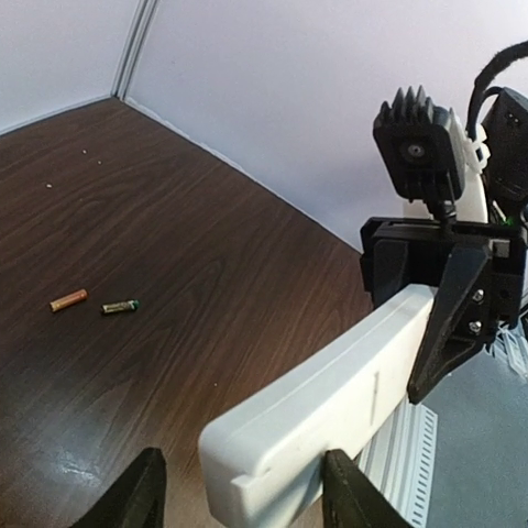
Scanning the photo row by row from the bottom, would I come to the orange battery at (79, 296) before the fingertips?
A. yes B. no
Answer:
B
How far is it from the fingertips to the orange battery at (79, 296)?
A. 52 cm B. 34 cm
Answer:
B
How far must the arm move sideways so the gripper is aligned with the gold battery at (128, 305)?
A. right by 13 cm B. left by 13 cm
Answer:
B
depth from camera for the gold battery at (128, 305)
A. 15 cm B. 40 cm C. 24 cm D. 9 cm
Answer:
B
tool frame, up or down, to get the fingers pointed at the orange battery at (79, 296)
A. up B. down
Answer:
B
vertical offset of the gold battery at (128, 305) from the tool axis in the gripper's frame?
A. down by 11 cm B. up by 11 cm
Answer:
A
